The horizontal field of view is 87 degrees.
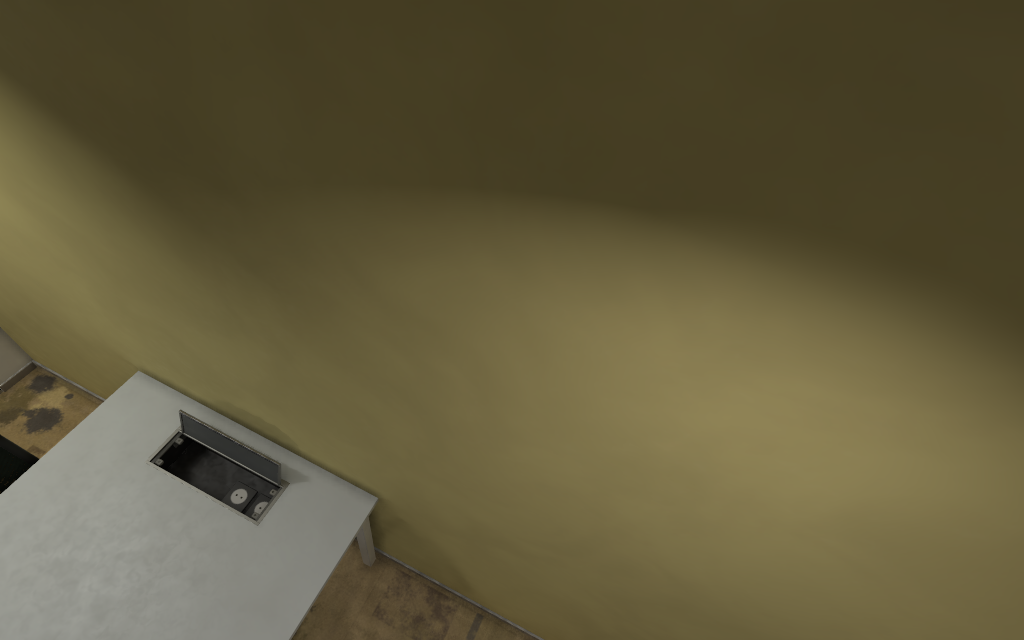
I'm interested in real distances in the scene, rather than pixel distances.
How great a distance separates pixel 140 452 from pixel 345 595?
3.344ft

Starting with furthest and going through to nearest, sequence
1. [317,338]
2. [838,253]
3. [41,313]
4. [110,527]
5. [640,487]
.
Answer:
[41,313] → [110,527] → [317,338] → [640,487] → [838,253]

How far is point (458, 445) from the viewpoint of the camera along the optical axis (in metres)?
1.220

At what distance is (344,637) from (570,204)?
221.2cm

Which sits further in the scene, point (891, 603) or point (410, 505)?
point (410, 505)

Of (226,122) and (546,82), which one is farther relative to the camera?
(226,122)

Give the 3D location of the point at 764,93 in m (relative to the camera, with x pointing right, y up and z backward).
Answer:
(0.213, 0.191, -0.454)

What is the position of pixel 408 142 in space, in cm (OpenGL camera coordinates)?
(-12.6, 21.6, -65.6)

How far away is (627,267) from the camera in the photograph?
64.9 centimetres

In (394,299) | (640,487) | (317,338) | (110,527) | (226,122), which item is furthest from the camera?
(110,527)

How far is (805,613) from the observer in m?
1.086

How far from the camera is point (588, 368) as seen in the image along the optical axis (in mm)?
820

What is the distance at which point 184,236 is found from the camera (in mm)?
1068

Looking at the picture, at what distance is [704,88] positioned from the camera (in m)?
0.471

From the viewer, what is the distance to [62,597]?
147.4cm

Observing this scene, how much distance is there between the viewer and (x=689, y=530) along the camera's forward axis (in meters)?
1.046

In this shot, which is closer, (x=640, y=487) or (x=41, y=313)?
(x=640, y=487)

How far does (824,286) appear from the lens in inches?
21.93

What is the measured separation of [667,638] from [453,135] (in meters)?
1.557

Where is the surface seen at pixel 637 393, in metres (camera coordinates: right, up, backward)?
(0.189, -0.111, -0.813)

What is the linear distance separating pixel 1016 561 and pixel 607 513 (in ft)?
2.102

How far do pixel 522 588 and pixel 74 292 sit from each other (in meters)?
1.682

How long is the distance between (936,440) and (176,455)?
2079 millimetres
